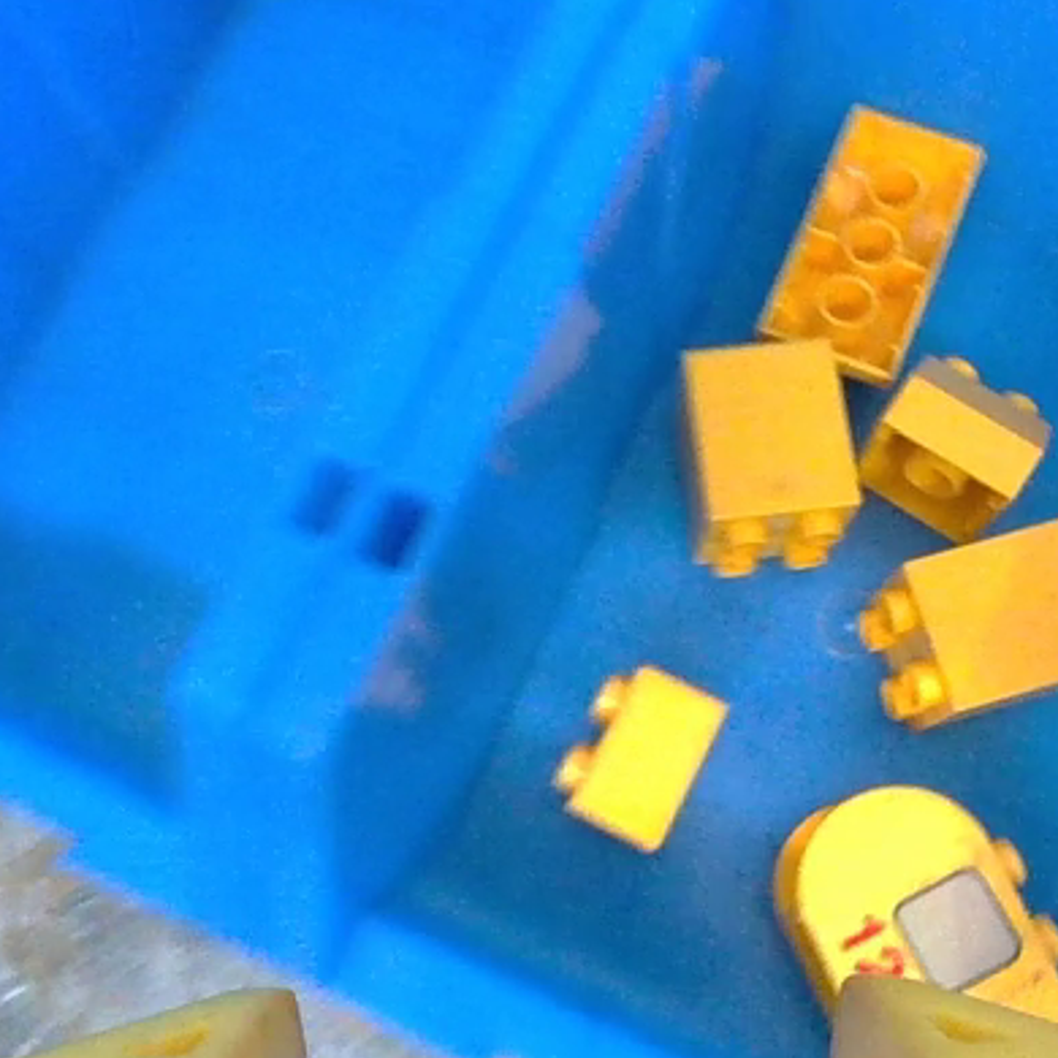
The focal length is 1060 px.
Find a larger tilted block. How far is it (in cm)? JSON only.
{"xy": [1007, 619], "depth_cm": 21.0}
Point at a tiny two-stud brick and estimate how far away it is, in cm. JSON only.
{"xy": [641, 758], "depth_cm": 20.6}
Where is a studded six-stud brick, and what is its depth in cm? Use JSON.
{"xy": [874, 226], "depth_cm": 24.2}
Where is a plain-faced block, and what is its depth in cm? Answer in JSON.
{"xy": [771, 451], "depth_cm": 22.0}
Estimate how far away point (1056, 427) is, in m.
0.252
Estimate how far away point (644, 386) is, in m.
0.236
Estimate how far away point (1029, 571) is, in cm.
21.2
